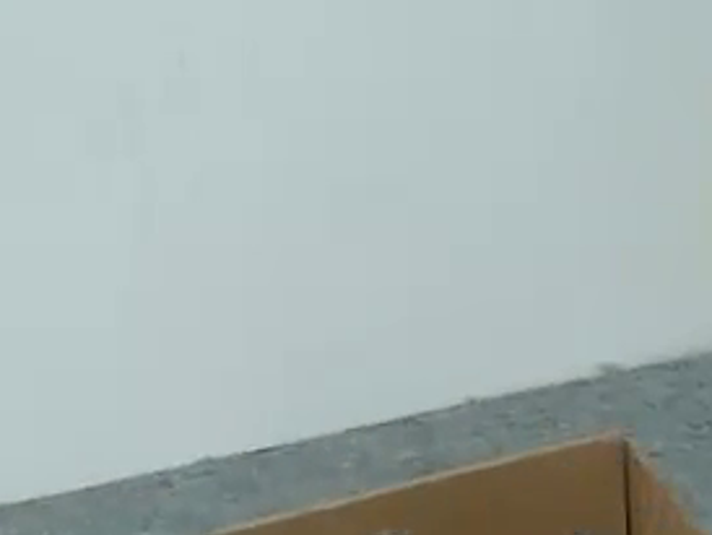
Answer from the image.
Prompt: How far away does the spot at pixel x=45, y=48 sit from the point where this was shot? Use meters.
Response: Approximately 0.464 m.

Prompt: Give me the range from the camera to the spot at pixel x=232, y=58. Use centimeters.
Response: Its depth is about 47.8 cm.

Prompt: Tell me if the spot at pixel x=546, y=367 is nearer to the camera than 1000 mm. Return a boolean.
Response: true

